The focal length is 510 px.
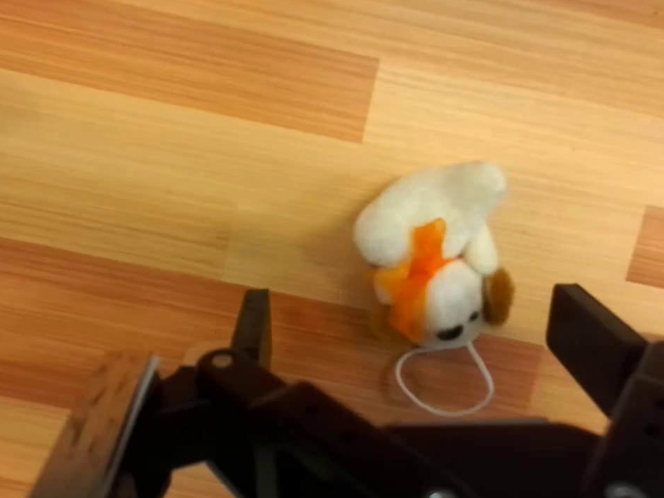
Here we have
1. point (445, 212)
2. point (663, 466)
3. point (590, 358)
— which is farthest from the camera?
point (445, 212)

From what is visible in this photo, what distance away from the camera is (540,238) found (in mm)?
203

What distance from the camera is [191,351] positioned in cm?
20.2

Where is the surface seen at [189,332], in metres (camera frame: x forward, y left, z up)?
(0.205, 0.057, -0.033)

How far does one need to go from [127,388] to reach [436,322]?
11.2 centimetres

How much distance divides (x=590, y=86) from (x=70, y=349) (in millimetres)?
227

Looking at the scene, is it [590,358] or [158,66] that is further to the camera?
[158,66]

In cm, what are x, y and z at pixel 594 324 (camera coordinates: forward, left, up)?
(13.5, -6.9, -2.0)

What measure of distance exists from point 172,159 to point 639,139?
0.179m

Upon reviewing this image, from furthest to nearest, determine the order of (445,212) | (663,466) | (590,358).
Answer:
1. (445,212)
2. (590,358)
3. (663,466)

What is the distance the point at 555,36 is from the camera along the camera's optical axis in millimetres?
193

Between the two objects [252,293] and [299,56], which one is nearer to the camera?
[252,293]

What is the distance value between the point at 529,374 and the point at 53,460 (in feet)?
0.585

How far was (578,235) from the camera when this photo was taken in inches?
7.98

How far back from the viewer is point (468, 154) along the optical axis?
0.198 meters

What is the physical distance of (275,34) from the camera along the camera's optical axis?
192mm

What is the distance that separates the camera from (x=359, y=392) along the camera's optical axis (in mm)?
209

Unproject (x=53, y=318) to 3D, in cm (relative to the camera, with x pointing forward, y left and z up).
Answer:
(20.4, 11.1, -2.8)

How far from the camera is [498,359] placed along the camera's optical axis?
0.684ft

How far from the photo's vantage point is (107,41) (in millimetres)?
192

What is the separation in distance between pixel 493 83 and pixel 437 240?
66mm

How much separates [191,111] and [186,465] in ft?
0.429

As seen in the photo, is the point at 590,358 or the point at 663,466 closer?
the point at 663,466
